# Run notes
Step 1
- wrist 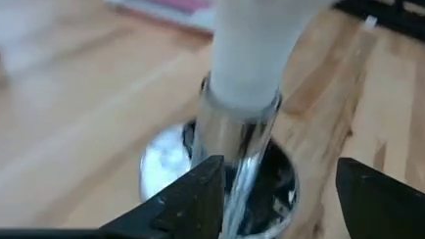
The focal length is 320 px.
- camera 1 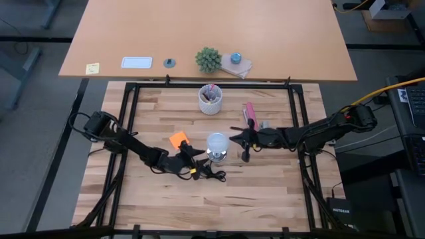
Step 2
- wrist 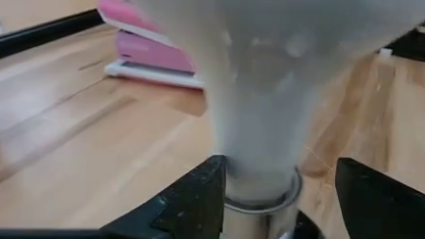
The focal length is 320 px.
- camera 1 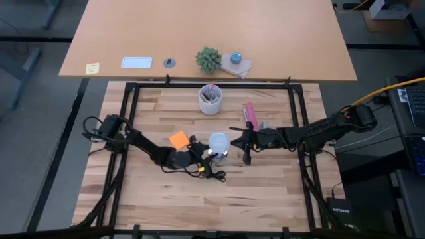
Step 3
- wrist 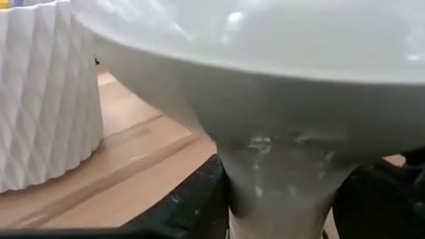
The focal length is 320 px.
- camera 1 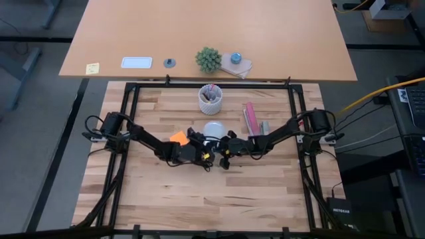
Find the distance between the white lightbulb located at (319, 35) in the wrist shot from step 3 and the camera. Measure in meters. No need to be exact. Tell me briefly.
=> Roughly 0.05 metres from the viewpoint.
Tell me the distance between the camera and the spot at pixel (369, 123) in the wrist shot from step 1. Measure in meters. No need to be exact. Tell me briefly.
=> Approximately 0.28 metres.
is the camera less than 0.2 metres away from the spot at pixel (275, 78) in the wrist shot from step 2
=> Yep
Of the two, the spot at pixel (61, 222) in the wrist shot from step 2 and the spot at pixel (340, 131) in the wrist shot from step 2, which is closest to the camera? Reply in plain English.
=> Closer: the spot at pixel (61, 222) in the wrist shot from step 2
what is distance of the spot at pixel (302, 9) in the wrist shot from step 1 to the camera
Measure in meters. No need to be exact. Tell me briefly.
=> Roughly 0.09 metres from the viewpoint.
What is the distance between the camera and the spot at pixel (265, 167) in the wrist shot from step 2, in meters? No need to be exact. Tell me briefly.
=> Approximately 0.11 metres.
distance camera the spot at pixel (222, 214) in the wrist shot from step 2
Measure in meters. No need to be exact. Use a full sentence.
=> The camera is 0.10 metres from the spot at pixel (222, 214) in the wrist shot from step 2.
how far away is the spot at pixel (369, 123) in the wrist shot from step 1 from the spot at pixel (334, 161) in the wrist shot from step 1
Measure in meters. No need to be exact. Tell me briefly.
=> Just about 0.07 metres.
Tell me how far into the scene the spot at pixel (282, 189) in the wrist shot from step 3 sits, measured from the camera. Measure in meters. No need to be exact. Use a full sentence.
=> The spot at pixel (282, 189) in the wrist shot from step 3 sits about 0.08 metres away.
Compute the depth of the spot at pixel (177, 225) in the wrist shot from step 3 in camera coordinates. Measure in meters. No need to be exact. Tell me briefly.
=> 0.06 metres from the camera.
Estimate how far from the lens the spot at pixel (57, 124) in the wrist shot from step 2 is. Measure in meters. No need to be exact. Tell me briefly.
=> Maybe 0.29 metres.
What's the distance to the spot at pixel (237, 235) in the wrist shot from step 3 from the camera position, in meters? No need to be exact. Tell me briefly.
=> Around 0.10 metres.
